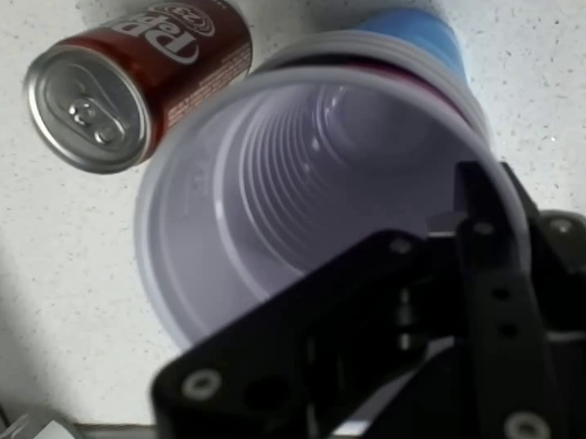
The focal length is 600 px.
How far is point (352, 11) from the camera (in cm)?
30.8
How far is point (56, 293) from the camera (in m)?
0.442
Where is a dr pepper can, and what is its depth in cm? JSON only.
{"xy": [116, 82], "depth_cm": 23.0}
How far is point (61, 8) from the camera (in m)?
0.343
